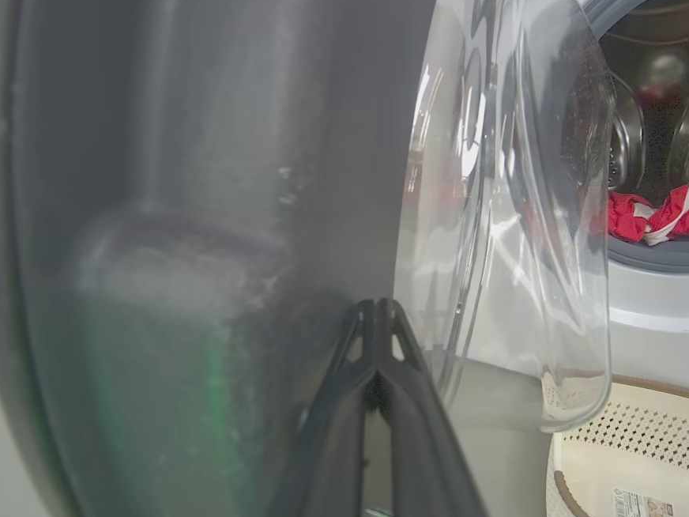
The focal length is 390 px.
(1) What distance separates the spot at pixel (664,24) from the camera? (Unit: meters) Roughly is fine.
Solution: 0.57
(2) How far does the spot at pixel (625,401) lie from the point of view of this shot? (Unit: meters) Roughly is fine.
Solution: 0.51
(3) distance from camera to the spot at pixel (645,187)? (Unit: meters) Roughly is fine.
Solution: 0.69
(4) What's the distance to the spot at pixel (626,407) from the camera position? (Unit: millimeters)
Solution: 513
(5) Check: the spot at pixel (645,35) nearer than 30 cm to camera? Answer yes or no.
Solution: No
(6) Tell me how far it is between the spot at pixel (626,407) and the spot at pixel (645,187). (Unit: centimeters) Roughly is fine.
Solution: 44
